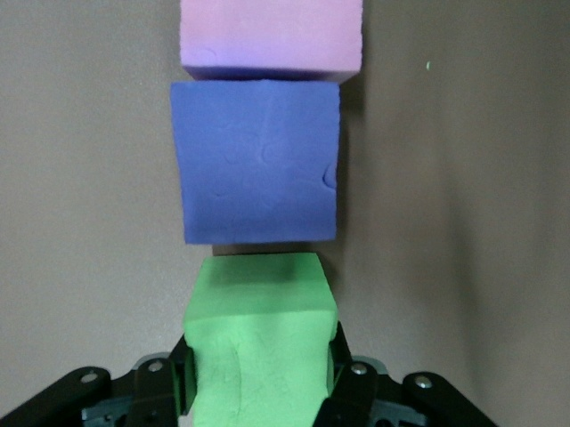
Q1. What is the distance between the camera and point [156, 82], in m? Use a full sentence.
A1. The distance from the camera to point [156, 82] is 0.170 metres.

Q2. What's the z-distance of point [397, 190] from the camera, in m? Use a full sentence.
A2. Measured from the camera, point [397, 190] is 0.189 metres away.

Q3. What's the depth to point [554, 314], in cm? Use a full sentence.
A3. In camera coordinates, point [554, 314] has a depth of 21.3 centimetres.

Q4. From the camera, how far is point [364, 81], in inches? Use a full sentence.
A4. The camera is separated from point [364, 81] by 6.9 inches.

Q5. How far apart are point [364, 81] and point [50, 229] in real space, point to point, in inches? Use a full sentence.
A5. Point [364, 81] and point [50, 229] are 7.1 inches apart.

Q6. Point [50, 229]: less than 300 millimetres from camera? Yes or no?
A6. Yes

